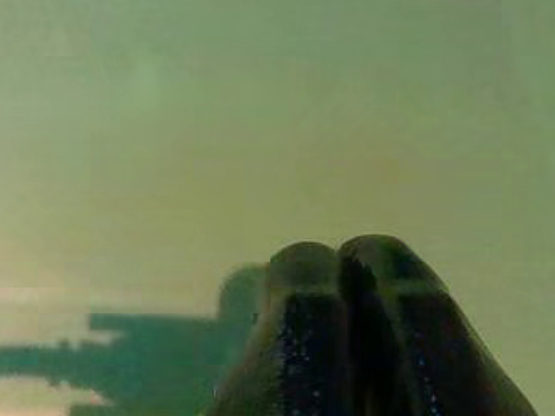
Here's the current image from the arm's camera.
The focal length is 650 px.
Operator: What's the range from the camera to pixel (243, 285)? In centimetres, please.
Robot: 12.0 centimetres from the camera.
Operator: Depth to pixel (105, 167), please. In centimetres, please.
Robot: Roughly 12.5 centimetres.
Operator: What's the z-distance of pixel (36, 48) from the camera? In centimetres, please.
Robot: Depth: 13.5 centimetres.
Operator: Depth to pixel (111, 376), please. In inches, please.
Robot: Maybe 4.3 inches.
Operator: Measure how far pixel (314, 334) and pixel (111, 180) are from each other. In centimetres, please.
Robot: Roughly 6.8 centimetres.
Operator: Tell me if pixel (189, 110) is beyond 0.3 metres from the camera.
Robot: nope
